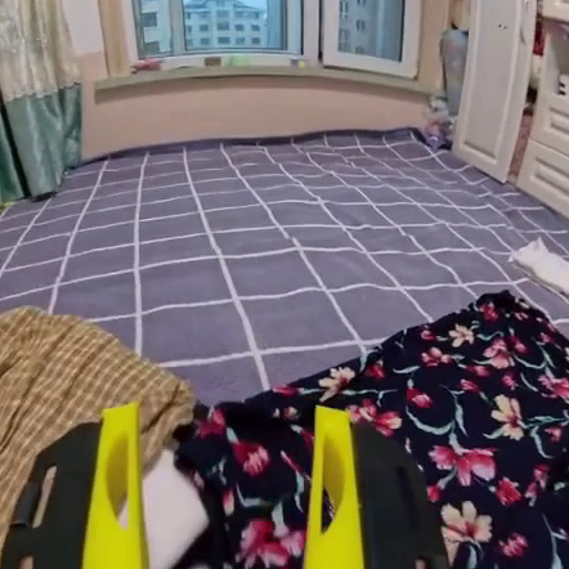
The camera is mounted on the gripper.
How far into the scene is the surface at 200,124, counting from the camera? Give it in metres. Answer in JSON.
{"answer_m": 1.59}
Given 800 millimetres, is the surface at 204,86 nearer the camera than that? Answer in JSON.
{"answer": false}
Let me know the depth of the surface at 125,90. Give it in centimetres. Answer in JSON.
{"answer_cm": 142}
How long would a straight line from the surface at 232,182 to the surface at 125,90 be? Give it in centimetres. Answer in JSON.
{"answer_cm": 72}
